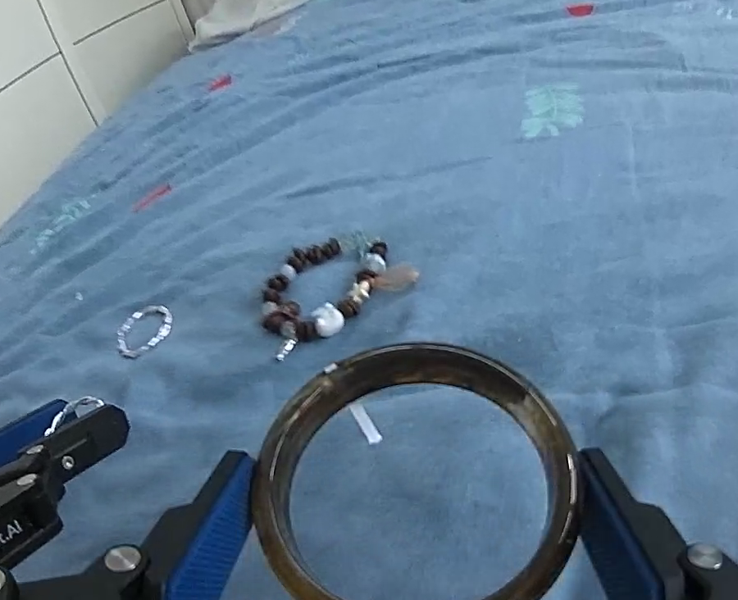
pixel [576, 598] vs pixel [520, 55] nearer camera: Pixel [576, 598].
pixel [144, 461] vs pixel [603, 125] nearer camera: Pixel [144, 461].
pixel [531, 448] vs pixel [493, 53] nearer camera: Pixel [531, 448].
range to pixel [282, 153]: 40 cm.
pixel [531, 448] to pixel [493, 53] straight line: 43 cm.
